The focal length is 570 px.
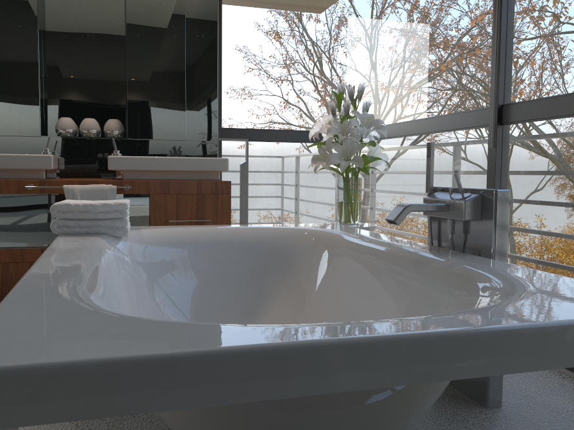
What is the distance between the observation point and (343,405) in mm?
1127

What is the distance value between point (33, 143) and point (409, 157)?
324 centimetres

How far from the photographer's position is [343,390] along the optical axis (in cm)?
88

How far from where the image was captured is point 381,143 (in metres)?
5.85

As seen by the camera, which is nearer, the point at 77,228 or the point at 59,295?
the point at 59,295

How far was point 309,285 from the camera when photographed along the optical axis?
2.48 meters

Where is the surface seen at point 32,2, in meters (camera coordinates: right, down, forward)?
(-1.62, -1.36, 3.62)

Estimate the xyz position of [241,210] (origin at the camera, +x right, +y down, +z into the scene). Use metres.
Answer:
(-0.31, -0.03, 3.85)

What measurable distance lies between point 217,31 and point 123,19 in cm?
67

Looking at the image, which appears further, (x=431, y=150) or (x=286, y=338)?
(x=431, y=150)

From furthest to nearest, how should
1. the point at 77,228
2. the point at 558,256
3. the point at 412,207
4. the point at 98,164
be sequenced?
the point at 558,256 → the point at 98,164 → the point at 77,228 → the point at 412,207

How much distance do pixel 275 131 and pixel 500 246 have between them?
259 cm

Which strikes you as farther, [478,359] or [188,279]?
[188,279]

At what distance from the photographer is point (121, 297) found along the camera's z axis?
1969mm

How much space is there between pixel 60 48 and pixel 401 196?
319cm

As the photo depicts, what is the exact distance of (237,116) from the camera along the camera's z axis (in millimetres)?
6529

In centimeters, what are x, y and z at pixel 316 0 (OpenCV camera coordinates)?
(54, -387, 1025)

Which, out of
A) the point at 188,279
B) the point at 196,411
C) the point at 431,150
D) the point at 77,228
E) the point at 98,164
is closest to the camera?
the point at 196,411

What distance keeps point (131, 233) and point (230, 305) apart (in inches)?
21.1

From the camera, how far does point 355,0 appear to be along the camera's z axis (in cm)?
658

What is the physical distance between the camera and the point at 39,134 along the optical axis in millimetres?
3689

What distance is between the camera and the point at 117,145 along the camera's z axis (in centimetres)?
386

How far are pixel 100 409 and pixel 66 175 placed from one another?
3279 mm
